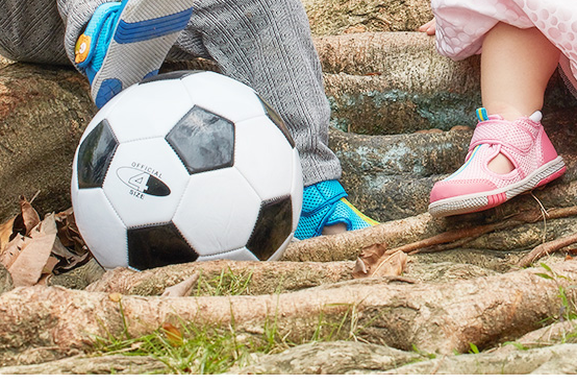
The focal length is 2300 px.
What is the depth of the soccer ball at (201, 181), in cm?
205.2
